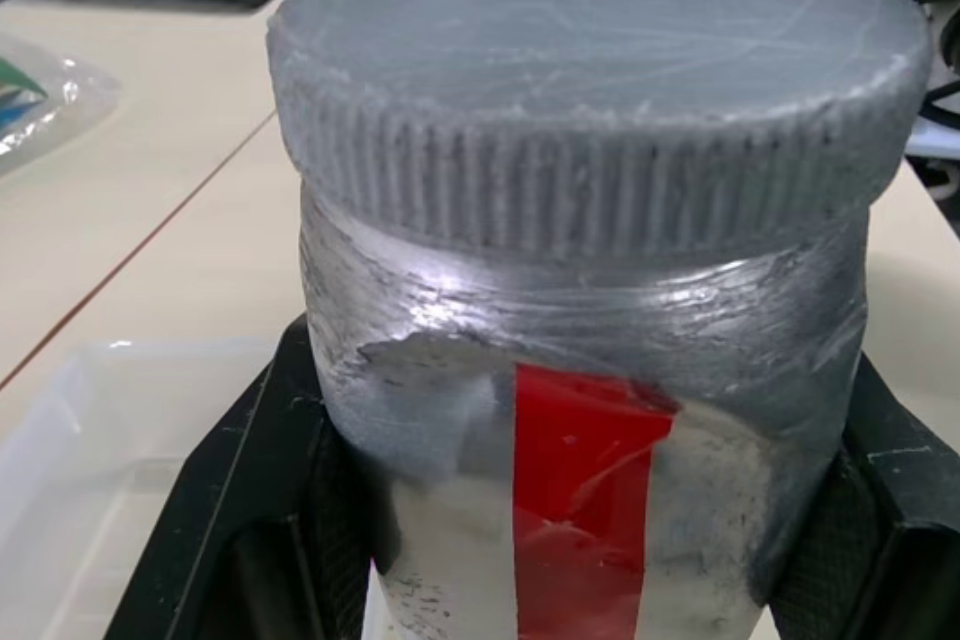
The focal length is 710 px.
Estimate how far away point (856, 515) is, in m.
0.060
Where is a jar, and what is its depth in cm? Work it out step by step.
Location: (599, 493)
Edges: (308, 302), (863, 302)
Apparent size = 863 - 308 = 555 px
Real size: about 4.7 cm
Depth = focal length * real size / apparent size = 710 * 4.7 / 555 = 6.0 cm
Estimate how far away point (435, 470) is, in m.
0.060
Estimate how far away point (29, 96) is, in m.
0.395
